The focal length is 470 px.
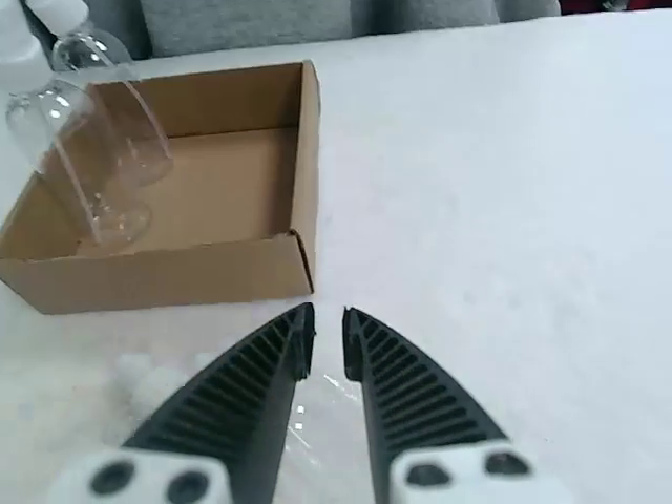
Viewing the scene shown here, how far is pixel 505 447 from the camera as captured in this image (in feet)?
0.26

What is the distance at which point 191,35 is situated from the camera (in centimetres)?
40.7

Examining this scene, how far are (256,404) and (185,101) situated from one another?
0.936 feet

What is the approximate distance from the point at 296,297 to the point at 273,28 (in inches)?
10.05

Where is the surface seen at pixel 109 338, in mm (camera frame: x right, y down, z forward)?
(-126, 46, 254)

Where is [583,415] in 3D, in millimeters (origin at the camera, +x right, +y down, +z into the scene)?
(106, 73, 211)

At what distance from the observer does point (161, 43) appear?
1.371ft

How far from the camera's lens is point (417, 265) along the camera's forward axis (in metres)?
0.27

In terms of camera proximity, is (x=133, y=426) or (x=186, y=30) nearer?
(x=133, y=426)

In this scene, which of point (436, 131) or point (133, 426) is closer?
point (133, 426)

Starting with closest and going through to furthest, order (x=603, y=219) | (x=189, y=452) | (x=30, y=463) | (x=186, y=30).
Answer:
(x=189, y=452) < (x=30, y=463) < (x=603, y=219) < (x=186, y=30)

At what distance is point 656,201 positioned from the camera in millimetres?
289

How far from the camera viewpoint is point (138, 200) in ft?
1.05

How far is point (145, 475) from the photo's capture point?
7.1 cm

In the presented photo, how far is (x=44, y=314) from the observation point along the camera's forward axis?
26.6 centimetres

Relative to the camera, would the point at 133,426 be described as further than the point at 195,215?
No

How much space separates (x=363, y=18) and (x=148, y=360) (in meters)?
0.33

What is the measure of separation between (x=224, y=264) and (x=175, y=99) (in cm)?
15.8

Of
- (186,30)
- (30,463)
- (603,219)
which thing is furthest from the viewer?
(186,30)

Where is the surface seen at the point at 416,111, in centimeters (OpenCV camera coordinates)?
(5.4, -10.8, 36.4)

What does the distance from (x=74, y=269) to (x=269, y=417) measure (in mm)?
179

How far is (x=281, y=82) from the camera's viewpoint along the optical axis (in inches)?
12.77

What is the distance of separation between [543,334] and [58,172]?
265mm
